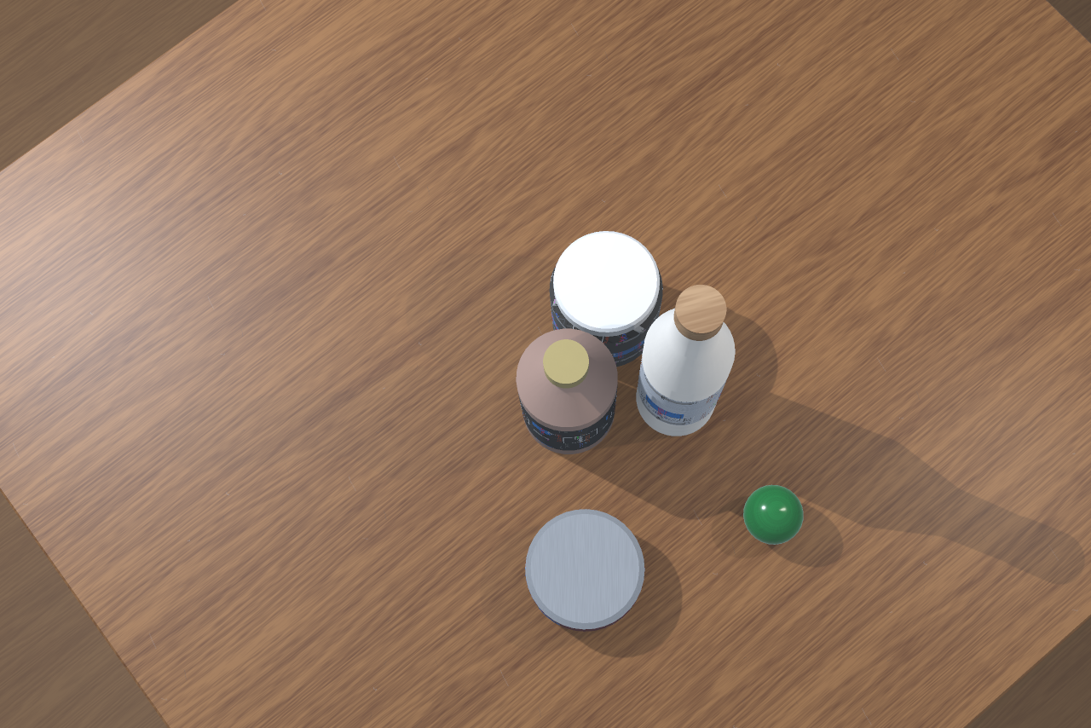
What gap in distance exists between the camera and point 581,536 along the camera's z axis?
0.950 metres

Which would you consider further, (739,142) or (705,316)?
(739,142)

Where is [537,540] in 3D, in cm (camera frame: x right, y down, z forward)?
(-0.6, 12.6, 95.1)

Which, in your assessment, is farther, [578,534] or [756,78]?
[756,78]

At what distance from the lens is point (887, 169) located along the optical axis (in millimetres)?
1050

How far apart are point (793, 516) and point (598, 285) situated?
0.215 meters

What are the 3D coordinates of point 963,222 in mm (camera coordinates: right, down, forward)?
(325, -110, 1037)

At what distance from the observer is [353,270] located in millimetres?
1042

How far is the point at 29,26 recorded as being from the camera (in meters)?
1.813

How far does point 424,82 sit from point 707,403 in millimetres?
370

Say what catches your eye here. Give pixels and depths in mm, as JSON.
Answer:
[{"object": "jar", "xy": [608, 291], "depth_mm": 931}, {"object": "can", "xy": [585, 569], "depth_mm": 944}]

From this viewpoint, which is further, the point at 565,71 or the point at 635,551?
the point at 565,71

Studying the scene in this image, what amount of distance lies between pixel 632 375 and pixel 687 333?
0.741ft

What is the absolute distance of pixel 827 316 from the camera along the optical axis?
102.1 cm

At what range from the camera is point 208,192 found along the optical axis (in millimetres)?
1062

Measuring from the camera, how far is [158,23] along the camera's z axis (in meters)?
1.808

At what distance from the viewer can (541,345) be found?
0.907m

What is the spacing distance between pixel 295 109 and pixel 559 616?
461mm
